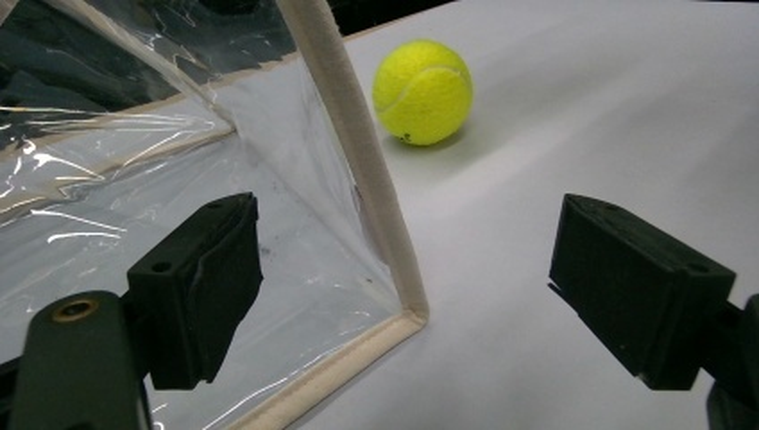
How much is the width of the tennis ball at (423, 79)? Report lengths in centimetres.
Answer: 6.3 centimetres wide.
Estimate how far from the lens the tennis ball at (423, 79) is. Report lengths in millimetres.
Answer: That's 232 millimetres.
